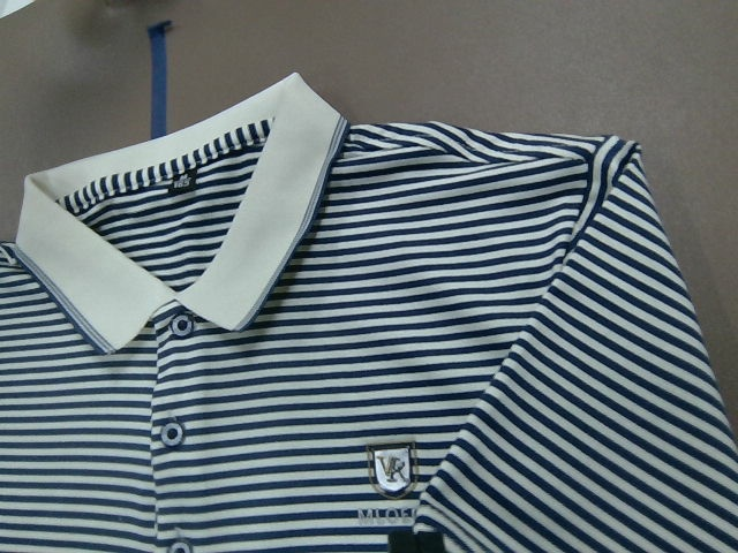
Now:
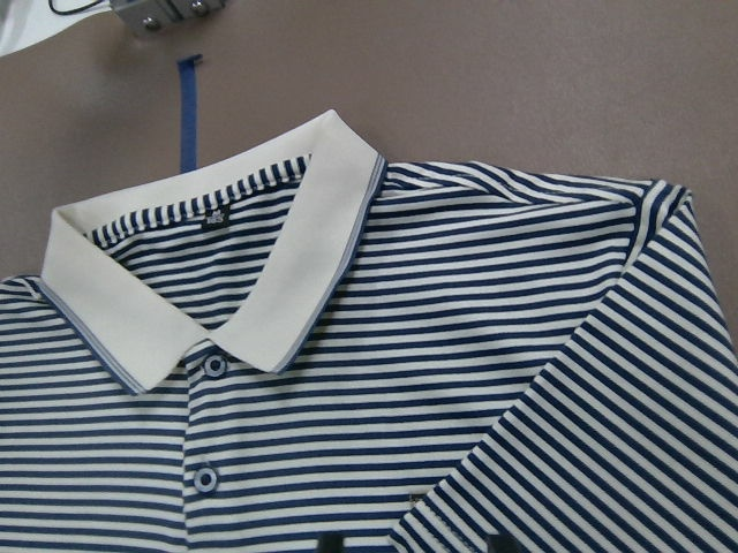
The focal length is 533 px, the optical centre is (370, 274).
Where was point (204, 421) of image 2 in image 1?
[171, 378]
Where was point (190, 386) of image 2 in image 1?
[159, 346]
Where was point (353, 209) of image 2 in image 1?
[314, 171]
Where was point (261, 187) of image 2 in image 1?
[226, 151]
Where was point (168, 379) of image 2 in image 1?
[138, 339]
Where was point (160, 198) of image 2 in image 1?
[129, 164]
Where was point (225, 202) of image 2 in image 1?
[192, 166]
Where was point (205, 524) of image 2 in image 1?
[172, 476]
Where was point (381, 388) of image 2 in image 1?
[340, 345]
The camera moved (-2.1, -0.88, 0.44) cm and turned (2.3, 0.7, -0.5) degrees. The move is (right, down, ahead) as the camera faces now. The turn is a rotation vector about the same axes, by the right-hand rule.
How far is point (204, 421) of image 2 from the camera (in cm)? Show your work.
In image 1: (171, 378)
Lens distortion: small
With the camera's turn undone = (171, 378) rotated by (-2.3, -0.7, 0.5) degrees = (161, 399)
Parallax in x = 161 − 204 = -43 px
Pixels from centre = 161 − 370 = -209 px
Depth = (focal length × move right − pixels from centre × move ahead) ÷ parallax = (533 × (-2.1) − (-209) × 0.44) ÷ (-43) = (-1119.3 − (-91.96)) ÷ (-43) = -1027.34 ÷ (-43) = 23.9 cm
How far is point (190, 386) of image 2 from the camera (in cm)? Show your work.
In image 1: (159, 346)
Lens distortion: small
With the camera's turn undone = (159, 346) rotated by (-2.3, -0.7, 0.5) degrees = (149, 366)
Parallax in x = 149 − 190 = -41 px
Pixels from centre = 149 − 370 = -221 px
Depth = (focal length × move right − pixels from centre × move ahead) ÷ parallax = (533 × (-2.1) − (-221) × 0.44) ÷ (-41) = (-1119.3 − (-97.24)) ÷ (-41) = -1022.06 ÷ (-41) = 24.9 cm
